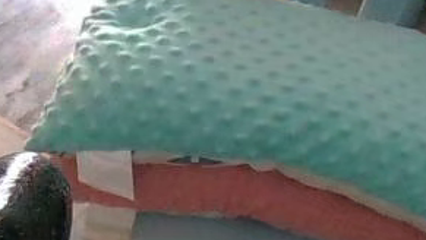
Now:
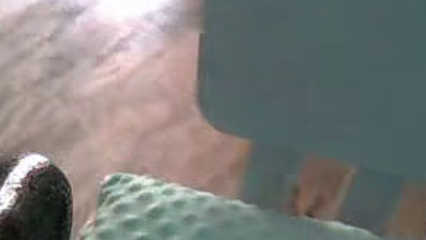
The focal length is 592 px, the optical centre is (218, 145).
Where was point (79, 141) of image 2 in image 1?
[56, 22]
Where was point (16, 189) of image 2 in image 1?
on the gripper
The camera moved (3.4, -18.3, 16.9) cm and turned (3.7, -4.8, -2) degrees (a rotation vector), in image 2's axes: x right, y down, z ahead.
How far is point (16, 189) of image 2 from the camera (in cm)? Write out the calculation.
Same point in image 1: it moves with the camera, so can't triangulate
Estimated depth ≈ 8.6 cm
